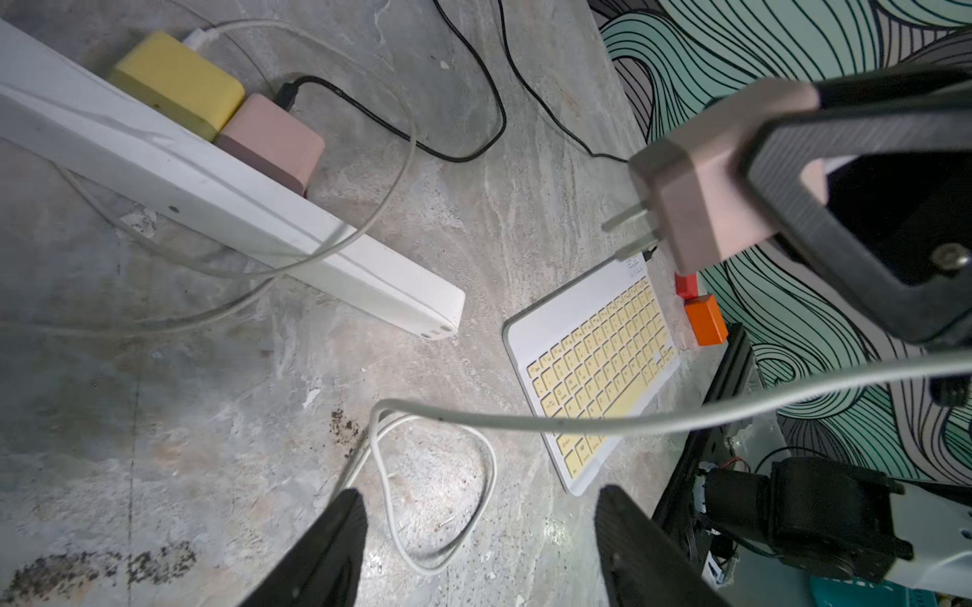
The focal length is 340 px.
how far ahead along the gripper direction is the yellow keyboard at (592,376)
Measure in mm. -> 202 millimeters
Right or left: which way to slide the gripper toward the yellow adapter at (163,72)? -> left
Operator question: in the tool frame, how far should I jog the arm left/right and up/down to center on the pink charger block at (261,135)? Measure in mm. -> left 113 millimeters and up 84 millimeters
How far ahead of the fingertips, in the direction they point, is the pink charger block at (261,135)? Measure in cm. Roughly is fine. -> 13 centimeters
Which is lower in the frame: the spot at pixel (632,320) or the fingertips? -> the fingertips
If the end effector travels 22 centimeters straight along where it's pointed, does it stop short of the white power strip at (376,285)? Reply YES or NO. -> NO
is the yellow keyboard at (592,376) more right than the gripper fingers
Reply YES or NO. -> YES
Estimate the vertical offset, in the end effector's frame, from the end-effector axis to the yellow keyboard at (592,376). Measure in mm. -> down 113 millimeters
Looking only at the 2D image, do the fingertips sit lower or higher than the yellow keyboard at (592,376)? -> lower
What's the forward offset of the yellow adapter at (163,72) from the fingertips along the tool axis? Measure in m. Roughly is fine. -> 0.13 meters
